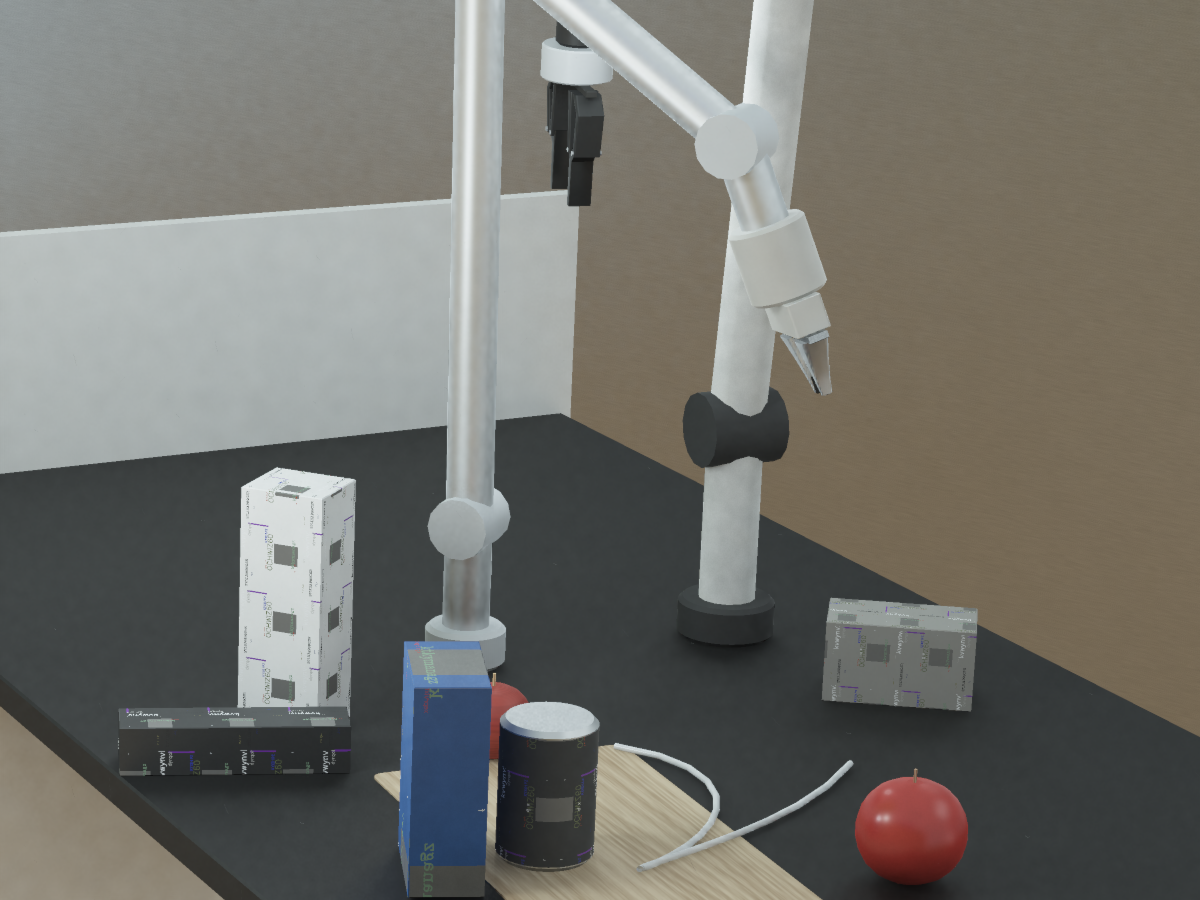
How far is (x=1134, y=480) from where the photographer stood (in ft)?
17.497

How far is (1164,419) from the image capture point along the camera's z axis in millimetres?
5285

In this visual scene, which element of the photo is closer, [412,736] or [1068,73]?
[412,736]

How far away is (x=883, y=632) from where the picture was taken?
122.92 inches

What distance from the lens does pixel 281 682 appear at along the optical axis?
9.831 feet

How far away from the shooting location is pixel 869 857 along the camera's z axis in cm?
274.0

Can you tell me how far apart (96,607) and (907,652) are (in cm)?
73.0

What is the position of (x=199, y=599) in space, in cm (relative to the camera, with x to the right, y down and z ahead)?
(-36.0, 13.4, 333.7)

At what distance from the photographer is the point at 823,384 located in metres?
3.013

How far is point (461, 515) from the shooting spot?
3.137 m

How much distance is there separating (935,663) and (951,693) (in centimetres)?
3.0

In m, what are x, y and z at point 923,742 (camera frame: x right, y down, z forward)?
(0.266, 0.241, 3.056)

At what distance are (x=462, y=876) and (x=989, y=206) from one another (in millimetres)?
2856

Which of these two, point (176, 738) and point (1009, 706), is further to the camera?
point (1009, 706)

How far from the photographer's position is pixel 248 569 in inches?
117.42

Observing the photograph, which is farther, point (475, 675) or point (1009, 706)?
point (1009, 706)

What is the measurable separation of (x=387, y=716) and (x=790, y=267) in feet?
1.639
